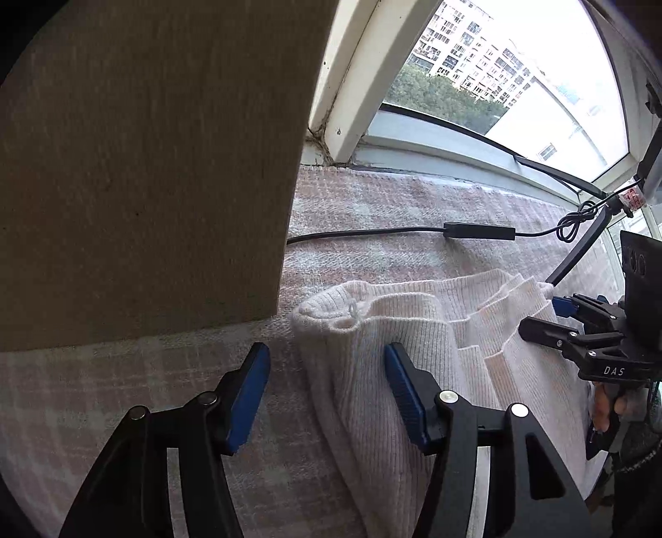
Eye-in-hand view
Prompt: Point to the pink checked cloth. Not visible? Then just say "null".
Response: column 372, row 207

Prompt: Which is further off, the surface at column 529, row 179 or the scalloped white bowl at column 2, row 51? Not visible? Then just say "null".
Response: null

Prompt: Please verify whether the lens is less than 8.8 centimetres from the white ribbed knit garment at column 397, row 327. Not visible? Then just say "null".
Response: No

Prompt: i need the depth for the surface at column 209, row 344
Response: ~10.4 centimetres

